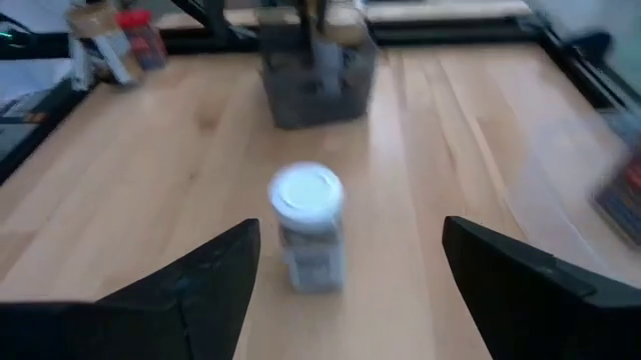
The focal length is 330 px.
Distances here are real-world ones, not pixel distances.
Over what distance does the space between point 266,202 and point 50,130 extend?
36.2cm

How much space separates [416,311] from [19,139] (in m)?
0.53

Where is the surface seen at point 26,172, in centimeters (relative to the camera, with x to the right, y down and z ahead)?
(-36.0, -1.0, 39.7)

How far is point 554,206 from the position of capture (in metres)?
0.31

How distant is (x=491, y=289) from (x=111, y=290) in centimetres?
31.1

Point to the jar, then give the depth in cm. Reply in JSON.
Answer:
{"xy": [309, 225], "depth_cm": 20.1}

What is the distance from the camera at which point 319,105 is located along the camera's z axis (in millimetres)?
387

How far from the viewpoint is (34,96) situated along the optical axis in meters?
0.51

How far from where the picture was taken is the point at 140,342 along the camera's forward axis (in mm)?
49

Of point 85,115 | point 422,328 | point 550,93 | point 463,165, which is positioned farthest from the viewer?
point 85,115

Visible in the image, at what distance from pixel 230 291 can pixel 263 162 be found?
0.30 metres

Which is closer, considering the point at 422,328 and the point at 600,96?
the point at 422,328

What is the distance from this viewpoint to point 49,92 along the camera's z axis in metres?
0.51

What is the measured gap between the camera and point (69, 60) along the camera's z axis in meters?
0.60

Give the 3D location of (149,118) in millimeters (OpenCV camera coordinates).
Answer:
(-239, -87, 454)

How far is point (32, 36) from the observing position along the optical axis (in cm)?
60.5

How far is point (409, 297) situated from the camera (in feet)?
0.86

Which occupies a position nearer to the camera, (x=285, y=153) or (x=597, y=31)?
(x=285, y=153)
